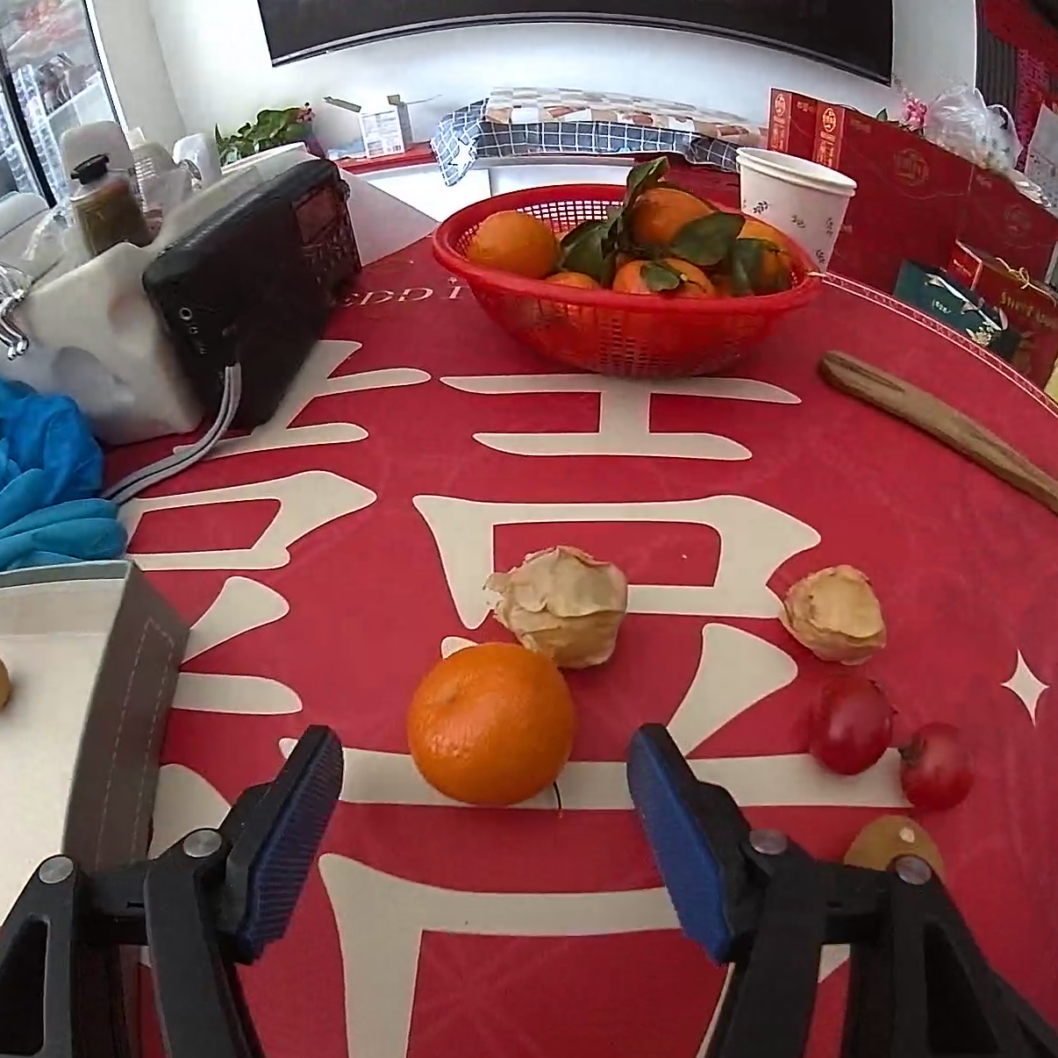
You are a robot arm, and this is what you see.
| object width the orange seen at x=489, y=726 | 3.5 cm |
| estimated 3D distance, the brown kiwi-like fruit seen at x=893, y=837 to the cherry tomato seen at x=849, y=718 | 3.1 cm |
